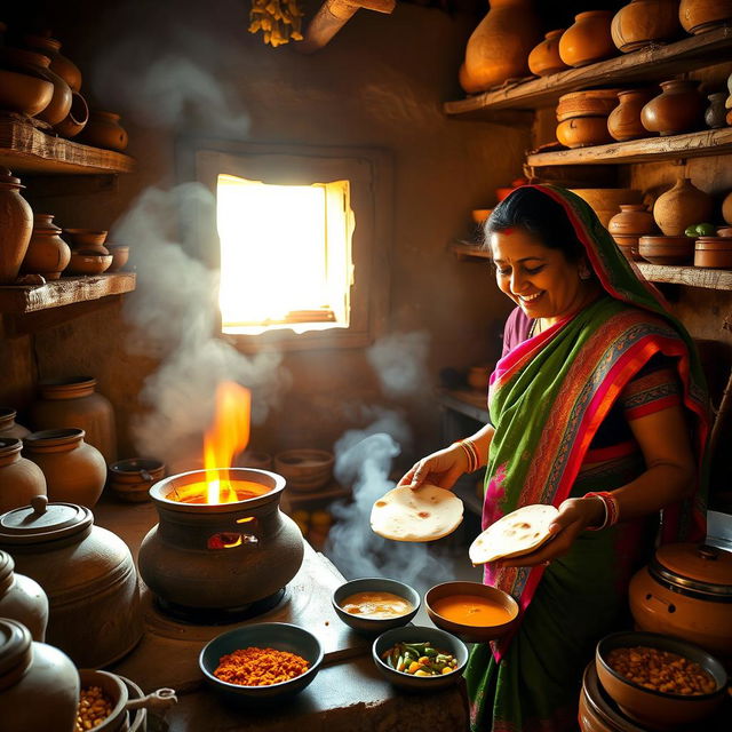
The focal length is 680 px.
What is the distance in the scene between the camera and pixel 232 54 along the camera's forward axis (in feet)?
12.9

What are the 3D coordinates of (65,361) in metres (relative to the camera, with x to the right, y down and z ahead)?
(-1.71, -0.02, 3.85)

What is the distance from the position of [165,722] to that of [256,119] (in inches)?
131

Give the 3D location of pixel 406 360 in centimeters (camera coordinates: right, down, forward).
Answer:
(29, -4, 476)

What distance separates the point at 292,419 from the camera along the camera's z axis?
4504mm

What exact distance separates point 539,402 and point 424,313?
271 cm

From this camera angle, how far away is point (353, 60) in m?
4.23

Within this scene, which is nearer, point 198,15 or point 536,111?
point 198,15

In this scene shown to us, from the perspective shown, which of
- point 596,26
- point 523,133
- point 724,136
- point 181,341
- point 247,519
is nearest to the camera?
point 247,519

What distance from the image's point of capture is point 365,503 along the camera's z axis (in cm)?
445

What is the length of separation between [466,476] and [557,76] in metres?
2.72

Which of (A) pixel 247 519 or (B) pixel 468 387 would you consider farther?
(B) pixel 468 387

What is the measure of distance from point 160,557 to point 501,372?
4.14ft

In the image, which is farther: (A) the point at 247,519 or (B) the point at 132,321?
(B) the point at 132,321

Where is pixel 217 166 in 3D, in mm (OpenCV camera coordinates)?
(-865, -1165, 3951)

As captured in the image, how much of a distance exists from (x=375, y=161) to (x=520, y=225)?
2533 mm

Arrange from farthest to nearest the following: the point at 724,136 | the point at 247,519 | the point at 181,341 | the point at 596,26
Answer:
the point at 181,341, the point at 596,26, the point at 724,136, the point at 247,519

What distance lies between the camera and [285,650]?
196cm

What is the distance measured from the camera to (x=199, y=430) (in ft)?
13.7

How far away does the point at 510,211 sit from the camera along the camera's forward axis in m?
2.06

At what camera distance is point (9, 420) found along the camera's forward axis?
2.83m

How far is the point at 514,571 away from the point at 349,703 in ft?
2.08

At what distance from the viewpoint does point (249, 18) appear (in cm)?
390
